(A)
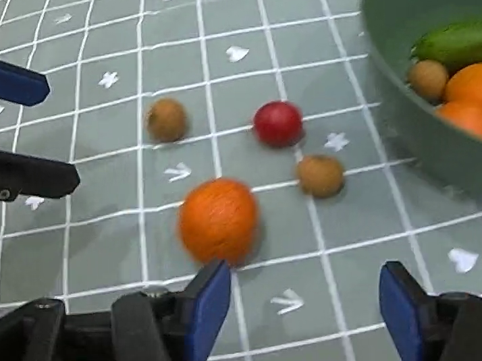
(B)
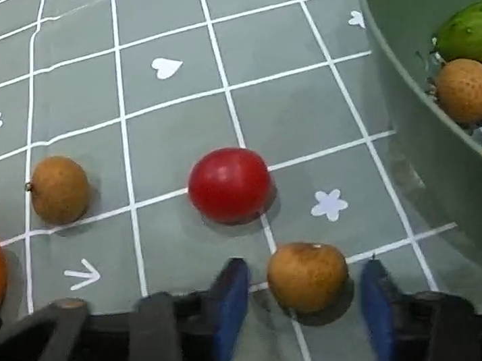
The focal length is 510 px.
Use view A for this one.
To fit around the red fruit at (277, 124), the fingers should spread 3 centimeters.
